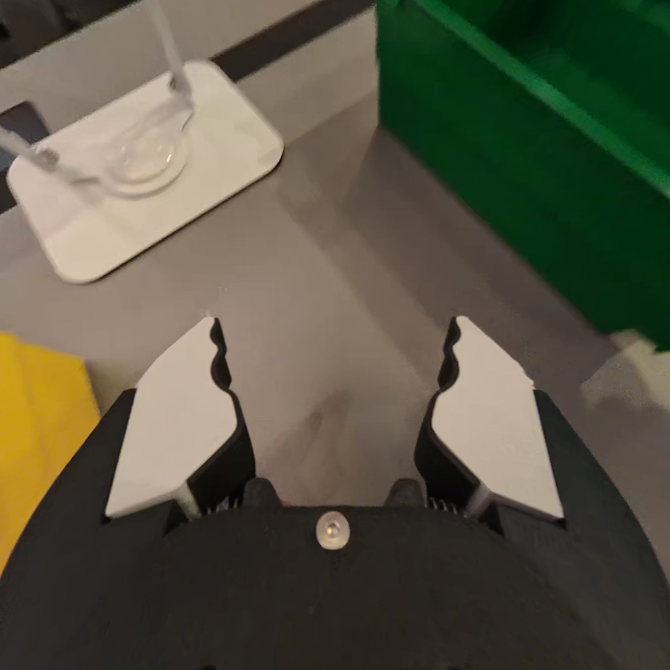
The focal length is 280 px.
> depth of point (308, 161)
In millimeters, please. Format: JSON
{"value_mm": 260}
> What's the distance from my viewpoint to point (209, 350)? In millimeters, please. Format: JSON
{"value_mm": 99}
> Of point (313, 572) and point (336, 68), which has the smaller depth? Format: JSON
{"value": "point (313, 572)"}
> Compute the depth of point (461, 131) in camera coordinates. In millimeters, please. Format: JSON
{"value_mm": 195}
